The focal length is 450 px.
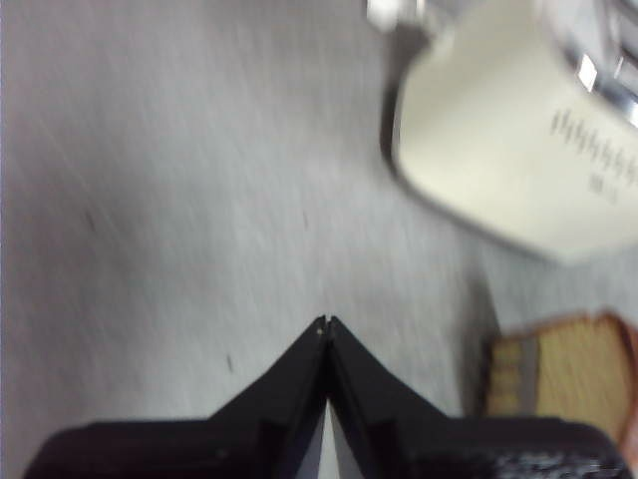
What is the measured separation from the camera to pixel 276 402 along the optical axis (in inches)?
3.31

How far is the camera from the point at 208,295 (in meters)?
0.290

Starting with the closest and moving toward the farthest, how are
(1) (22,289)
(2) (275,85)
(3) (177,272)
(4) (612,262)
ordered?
(1) (22,289) < (3) (177,272) < (2) (275,85) < (4) (612,262)

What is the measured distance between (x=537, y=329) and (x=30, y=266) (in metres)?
0.340

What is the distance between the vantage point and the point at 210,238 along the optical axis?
0.302 metres

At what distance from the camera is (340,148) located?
37.9cm

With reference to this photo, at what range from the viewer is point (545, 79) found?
276 millimetres

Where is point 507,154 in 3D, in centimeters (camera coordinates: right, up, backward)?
(13.5, 6.4, -33.8)

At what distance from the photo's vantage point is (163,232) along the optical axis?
289mm

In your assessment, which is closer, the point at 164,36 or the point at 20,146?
the point at 20,146

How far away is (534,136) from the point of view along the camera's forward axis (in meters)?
0.315

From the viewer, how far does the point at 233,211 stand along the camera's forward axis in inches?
12.43

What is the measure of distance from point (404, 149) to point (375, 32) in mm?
146

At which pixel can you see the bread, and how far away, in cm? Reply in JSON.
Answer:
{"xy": [563, 374], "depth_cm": 32.2}

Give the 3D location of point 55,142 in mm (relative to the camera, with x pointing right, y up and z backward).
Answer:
(-163, 59, -273)

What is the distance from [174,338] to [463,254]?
260 millimetres

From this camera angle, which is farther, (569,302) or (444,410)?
(569,302)

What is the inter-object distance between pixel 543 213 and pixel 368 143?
0.167 m
